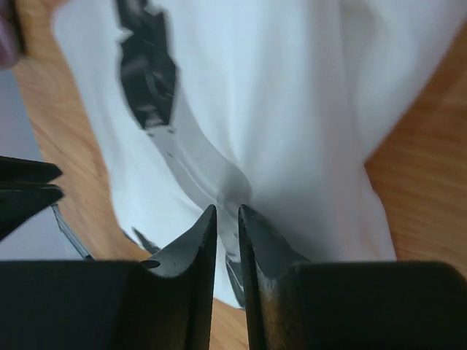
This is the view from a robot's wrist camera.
1. Work out how far the gripper fingertips are from the white cloth near (295, 85).
A: 27.0 centimetres
B: 7.3 centimetres
C: 3.8 centimetres
D: 14.0 centimetres
B
